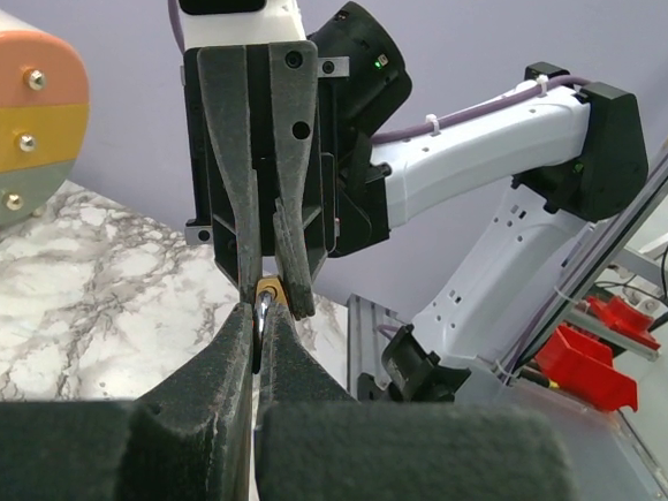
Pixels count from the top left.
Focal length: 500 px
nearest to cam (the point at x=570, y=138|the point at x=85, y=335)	the point at x=570, y=138
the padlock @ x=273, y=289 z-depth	175mm
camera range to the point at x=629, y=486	798mm
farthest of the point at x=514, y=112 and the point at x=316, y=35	the point at x=514, y=112
